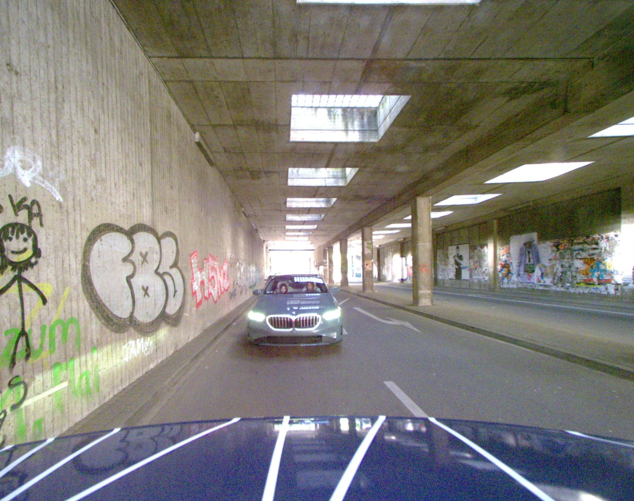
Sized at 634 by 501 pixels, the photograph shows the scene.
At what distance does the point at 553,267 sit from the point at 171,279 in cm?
1770

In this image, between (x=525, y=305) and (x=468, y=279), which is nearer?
(x=525, y=305)

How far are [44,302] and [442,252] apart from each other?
26392mm

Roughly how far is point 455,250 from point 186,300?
73.4ft

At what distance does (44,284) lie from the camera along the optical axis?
2.24 metres

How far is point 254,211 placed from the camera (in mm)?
15166

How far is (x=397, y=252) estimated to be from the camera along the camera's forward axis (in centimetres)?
3494

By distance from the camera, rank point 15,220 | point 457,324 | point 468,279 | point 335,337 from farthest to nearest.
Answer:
point 468,279 > point 457,324 > point 335,337 > point 15,220

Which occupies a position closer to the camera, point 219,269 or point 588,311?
point 219,269

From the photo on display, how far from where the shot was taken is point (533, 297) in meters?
15.6

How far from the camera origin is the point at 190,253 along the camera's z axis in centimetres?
617

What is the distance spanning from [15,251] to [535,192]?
55.9ft

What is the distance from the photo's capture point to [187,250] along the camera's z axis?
599cm

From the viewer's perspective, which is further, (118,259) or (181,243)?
(181,243)

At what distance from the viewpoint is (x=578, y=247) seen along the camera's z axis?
14279mm

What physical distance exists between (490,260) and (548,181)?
8.15 metres

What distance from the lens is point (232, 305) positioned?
10.9 meters

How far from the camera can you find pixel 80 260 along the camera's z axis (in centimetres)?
269

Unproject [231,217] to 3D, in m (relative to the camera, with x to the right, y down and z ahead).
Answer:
(-3.63, -1.36, 11.55)

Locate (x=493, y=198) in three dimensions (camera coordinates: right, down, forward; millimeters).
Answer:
(8385, -2445, 14997)

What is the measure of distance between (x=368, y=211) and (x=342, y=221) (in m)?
3.42

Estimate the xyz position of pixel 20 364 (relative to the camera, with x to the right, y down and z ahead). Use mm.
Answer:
(-2380, 908, 1938)

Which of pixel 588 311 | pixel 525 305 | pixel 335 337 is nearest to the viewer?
pixel 335 337
